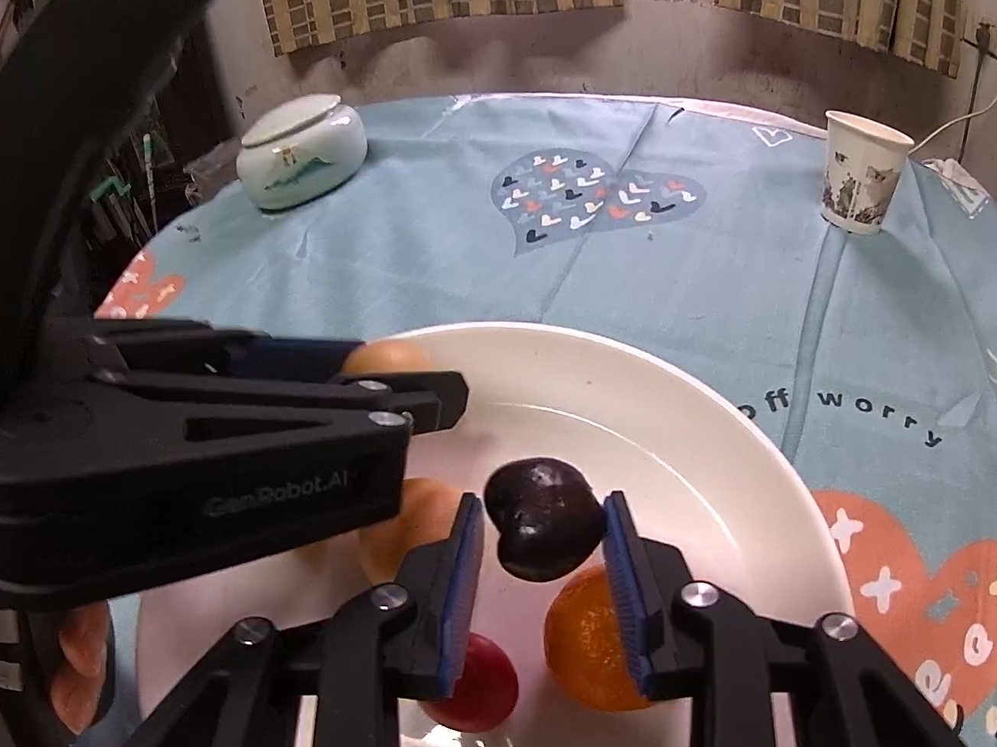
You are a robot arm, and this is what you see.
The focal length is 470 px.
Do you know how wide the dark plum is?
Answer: Approx. 0.025 m
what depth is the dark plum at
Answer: Approx. 0.103 m
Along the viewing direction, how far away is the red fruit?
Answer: Approx. 0.114 m
